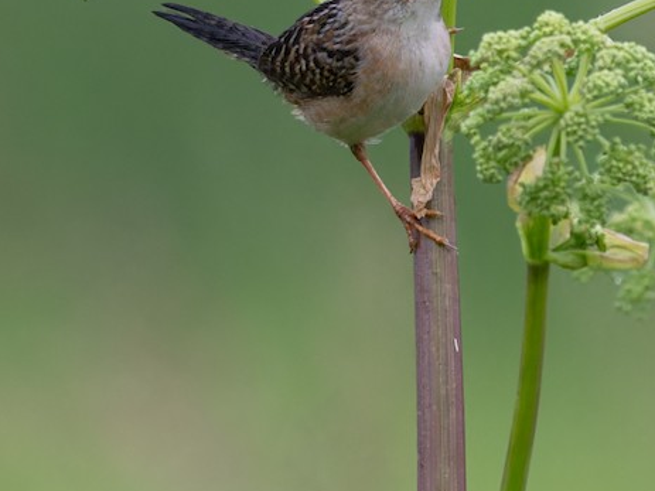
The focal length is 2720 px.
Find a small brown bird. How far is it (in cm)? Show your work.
Position in the image: (350, 61)
Opposite edges: (153, 13), (437, 85)
Apparent size = √((437 − 153)² + (85 − 13)²) = 293 px
Physical size ≈ 9.5 cm
Distance = focal length × physical size ÷ apparent size = 2720 × 9.5 ÷ 293 = 88.2 cm
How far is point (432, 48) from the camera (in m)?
0.851
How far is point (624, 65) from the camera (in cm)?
78.6
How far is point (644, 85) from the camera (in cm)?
78.8
